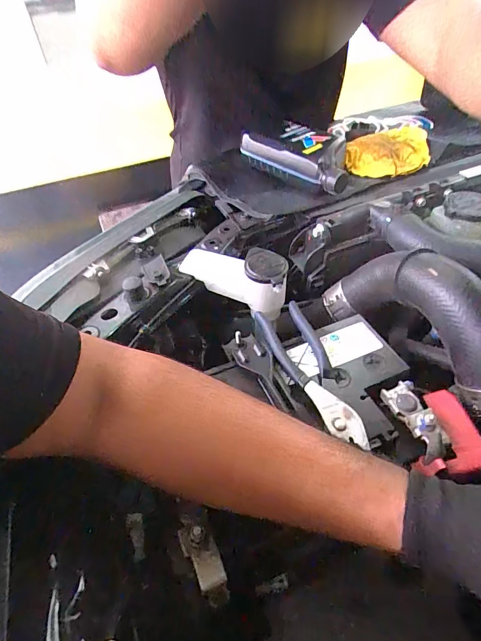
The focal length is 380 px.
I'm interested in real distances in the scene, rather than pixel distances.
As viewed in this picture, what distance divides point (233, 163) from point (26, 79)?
0.814m

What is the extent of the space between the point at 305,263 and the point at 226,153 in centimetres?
30.8

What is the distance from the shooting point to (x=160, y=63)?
0.617 meters

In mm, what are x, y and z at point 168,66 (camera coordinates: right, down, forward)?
(-114, -401, 601)

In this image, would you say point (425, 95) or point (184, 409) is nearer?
point (184, 409)

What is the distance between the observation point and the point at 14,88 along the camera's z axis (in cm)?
115.7

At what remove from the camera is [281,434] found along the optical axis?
253mm

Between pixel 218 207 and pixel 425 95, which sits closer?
pixel 218 207

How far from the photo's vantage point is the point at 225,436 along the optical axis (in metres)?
0.250

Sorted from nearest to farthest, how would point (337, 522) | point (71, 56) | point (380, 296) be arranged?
point (337, 522) < point (380, 296) < point (71, 56)

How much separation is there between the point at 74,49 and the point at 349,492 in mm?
1114

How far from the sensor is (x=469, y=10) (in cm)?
57.8

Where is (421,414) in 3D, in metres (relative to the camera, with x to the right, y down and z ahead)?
(0.165, 0.086, 0.346)

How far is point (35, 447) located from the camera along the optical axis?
0.244 m

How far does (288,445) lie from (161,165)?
1.834m

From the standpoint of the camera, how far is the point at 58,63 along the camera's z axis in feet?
3.247

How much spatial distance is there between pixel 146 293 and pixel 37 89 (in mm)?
1111

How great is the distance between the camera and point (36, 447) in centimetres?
24.3

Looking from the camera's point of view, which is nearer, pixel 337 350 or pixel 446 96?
pixel 337 350

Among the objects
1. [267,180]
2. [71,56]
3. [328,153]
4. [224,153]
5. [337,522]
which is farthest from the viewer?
[71,56]

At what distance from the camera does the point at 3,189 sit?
168.7 centimetres

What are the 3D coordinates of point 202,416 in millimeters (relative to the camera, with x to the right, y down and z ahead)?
(-25, 64, 253)

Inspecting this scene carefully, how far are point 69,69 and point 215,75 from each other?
0.744 metres
